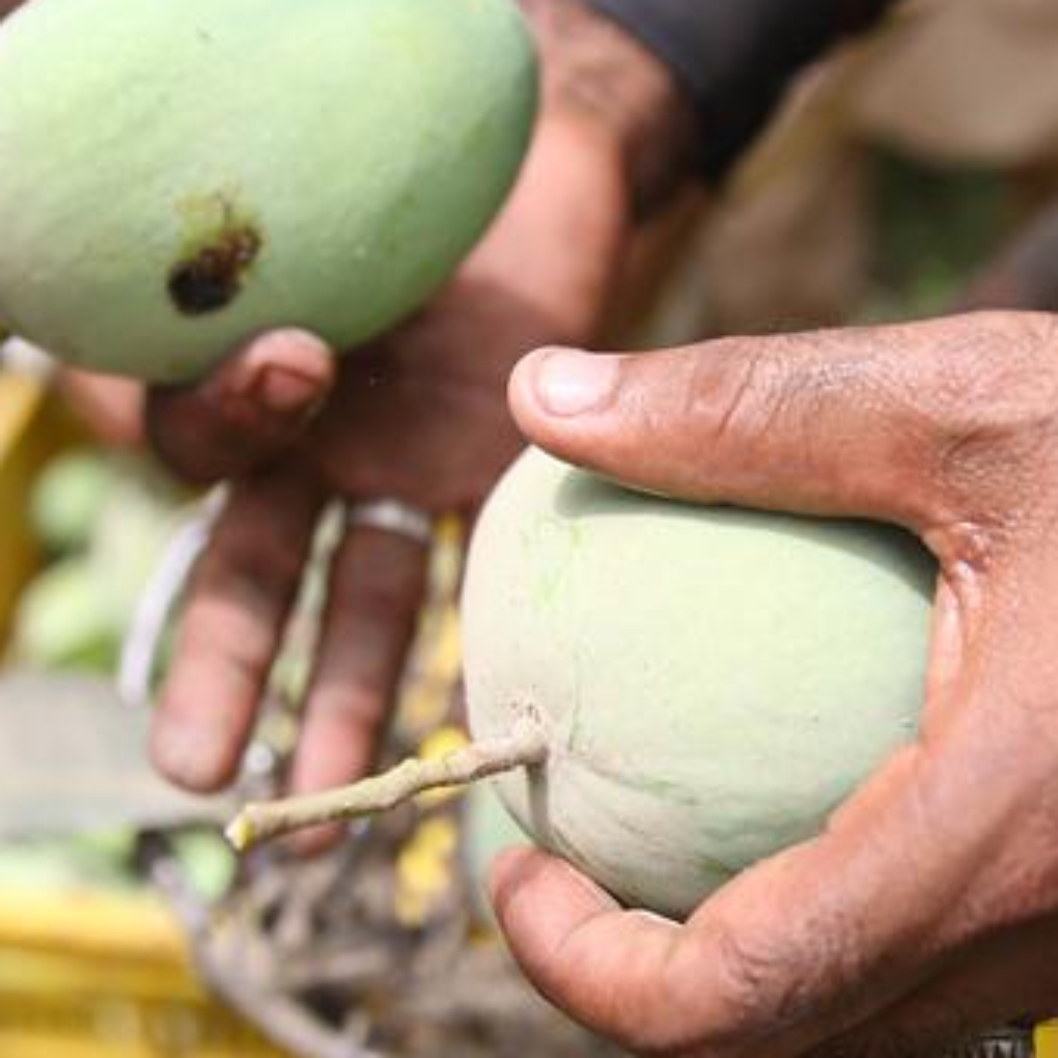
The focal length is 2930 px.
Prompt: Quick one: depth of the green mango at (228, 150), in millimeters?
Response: 528 mm or so.

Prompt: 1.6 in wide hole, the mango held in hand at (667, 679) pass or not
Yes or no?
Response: No

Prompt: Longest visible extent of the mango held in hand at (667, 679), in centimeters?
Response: That's around 11.6 cm.

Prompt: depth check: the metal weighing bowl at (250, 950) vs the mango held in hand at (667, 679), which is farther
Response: That would be the metal weighing bowl.

